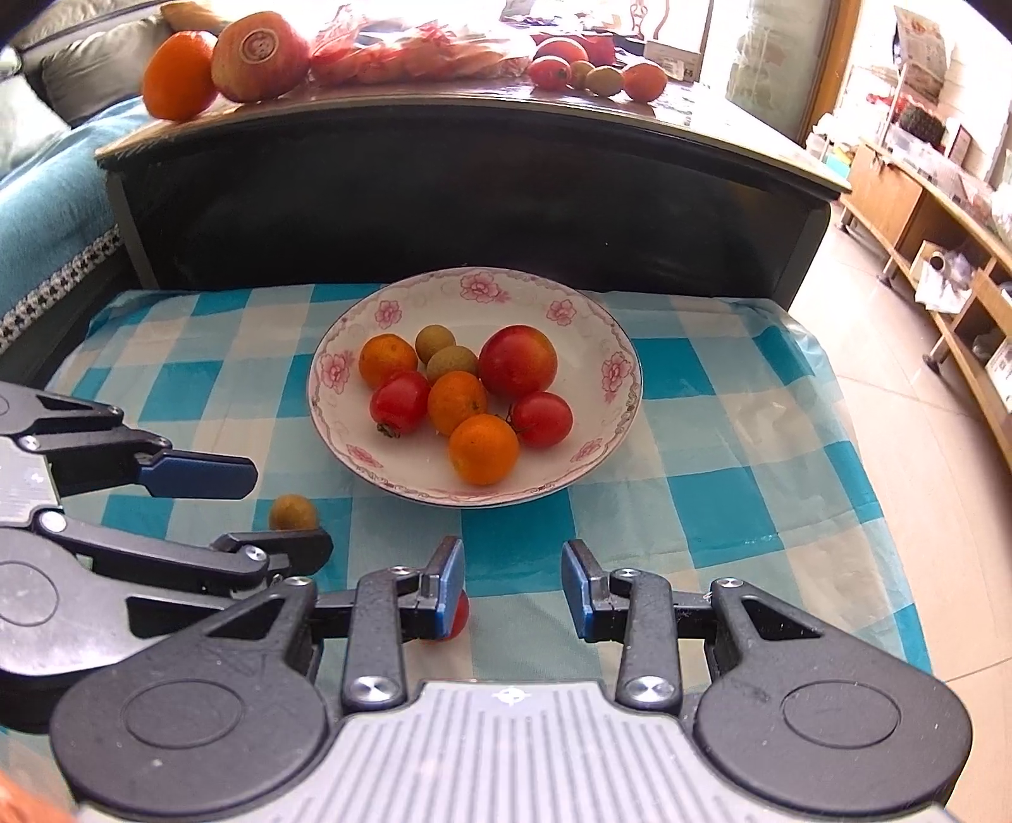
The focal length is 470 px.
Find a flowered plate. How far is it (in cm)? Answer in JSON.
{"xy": [599, 378], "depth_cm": 27.2}
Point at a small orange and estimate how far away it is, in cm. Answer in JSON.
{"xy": [482, 444], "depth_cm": 21.6}
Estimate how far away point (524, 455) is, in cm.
24.2
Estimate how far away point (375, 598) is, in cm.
8.4
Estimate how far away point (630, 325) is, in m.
0.327
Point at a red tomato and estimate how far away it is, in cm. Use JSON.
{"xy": [398, 404], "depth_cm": 23.6}
